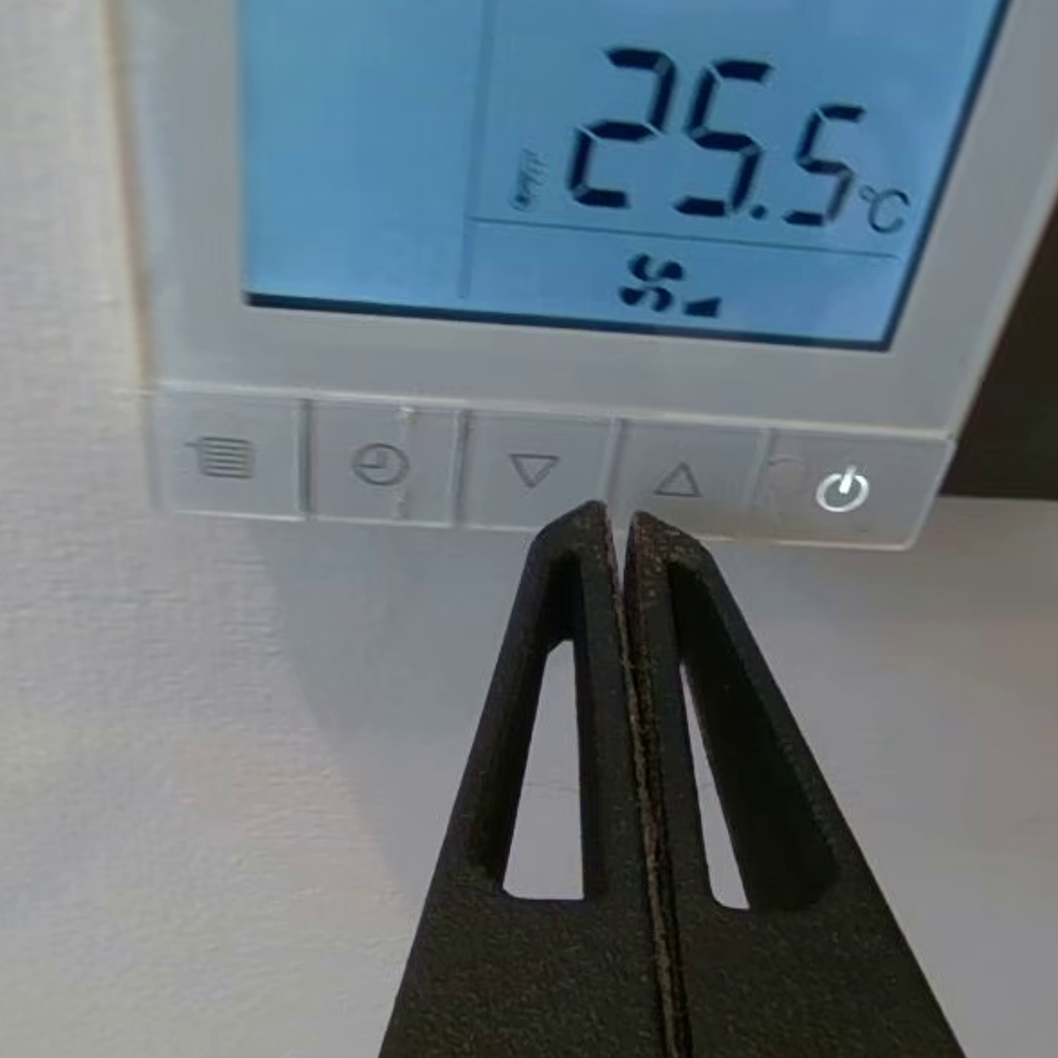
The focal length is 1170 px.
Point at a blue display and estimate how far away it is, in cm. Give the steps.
Position in the image: (604, 121)
Endpoints: (242, 135), (959, 135)
Size in pixels = 959 - 242 = 717 px
True size ~ 6.3 cm
Depth = focal length * true size / size in pixels = 1170 * 6.3 / 717 = 10.3 cm
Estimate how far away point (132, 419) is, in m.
0.135
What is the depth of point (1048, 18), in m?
0.098
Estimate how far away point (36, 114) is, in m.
0.114
